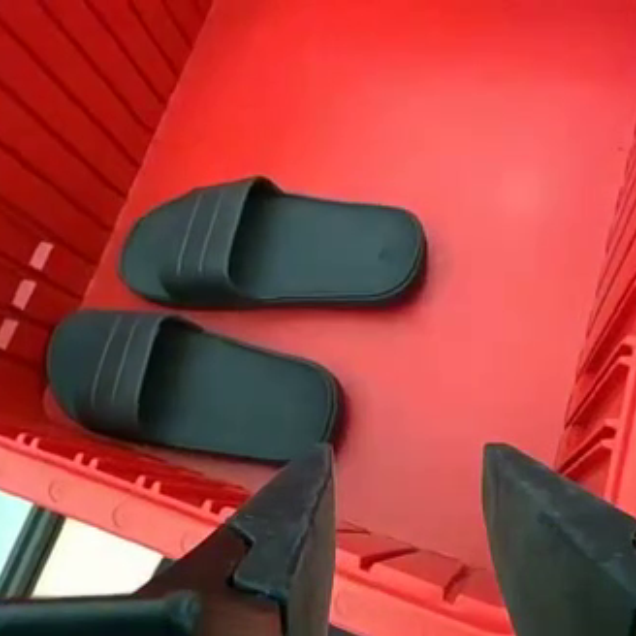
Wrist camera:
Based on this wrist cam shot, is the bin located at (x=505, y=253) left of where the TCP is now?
No.
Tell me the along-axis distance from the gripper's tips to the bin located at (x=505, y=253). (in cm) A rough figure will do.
Estimated 36 cm.
